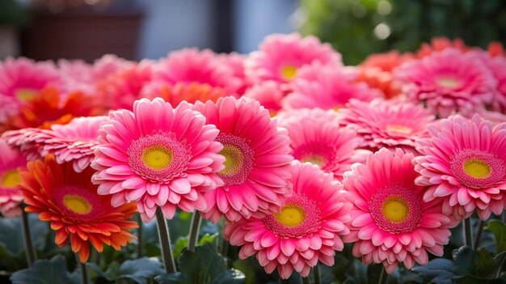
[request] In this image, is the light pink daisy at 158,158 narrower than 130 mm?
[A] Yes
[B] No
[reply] [A] Yes
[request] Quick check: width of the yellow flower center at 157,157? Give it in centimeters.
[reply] 2.3 cm
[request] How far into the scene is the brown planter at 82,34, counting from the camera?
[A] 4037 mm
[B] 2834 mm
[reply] [B] 2834 mm
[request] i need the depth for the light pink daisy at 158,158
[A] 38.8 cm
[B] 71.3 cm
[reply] [B] 71.3 cm
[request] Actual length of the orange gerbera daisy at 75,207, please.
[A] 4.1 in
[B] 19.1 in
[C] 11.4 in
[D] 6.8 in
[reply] [A] 4.1 in
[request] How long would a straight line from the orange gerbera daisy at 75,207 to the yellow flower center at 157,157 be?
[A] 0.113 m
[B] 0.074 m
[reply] [A] 0.113 m
